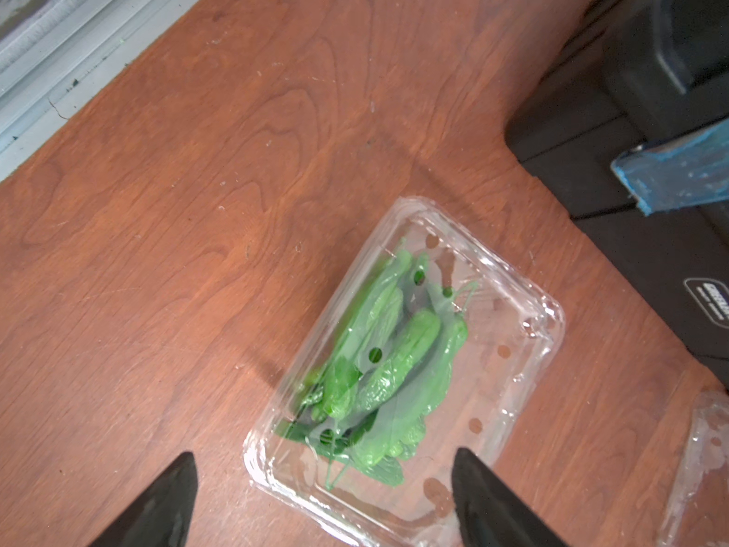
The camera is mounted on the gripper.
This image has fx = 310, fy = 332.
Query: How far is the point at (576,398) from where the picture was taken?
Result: 30.2 centimeters
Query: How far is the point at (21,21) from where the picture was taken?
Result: 17.8 centimeters
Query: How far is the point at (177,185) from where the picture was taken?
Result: 20.1 centimeters
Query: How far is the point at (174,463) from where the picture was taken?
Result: 7.9 centimeters
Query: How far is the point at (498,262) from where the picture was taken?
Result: 27.7 centimeters
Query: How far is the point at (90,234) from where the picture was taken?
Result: 18.4 centimeters
